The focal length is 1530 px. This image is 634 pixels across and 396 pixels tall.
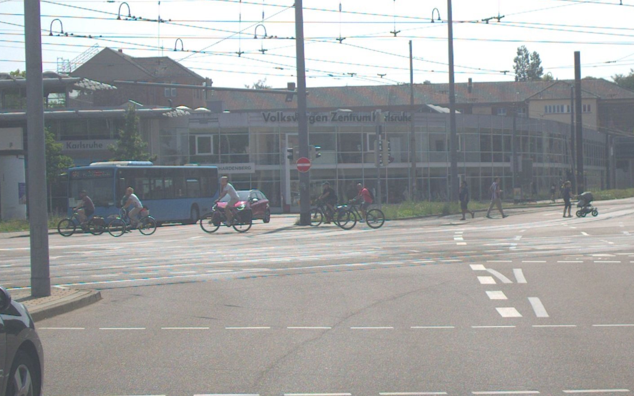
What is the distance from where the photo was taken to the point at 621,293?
74.3 ft

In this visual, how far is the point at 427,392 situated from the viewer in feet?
38.3

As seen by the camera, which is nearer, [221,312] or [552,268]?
[221,312]

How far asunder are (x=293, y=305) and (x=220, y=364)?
23.0 feet

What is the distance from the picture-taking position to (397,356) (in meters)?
14.1

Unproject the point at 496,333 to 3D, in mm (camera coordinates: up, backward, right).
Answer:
(-1465, -16623, 1947)

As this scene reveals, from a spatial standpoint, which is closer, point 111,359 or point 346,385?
point 346,385

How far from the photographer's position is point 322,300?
2139cm

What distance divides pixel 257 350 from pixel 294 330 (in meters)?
1.96

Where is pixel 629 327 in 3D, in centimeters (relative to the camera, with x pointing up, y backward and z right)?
(-147, -1746, 358)

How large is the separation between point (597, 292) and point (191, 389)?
470 inches

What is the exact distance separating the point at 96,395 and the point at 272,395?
1353mm

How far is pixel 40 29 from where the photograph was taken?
20.5m

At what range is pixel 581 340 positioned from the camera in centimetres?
1593

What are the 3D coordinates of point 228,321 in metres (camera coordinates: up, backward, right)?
(-1.43, -17.97, -1.04)

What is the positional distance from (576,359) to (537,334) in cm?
269

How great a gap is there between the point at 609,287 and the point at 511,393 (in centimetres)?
1238

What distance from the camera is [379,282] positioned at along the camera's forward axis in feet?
81.2

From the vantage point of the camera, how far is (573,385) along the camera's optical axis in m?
12.1

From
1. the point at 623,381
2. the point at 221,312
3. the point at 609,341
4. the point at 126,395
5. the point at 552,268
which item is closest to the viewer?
the point at 126,395

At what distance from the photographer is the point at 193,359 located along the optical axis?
1395 centimetres

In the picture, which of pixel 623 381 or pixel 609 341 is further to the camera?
pixel 609 341

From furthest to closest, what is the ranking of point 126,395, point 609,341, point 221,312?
point 221,312, point 609,341, point 126,395
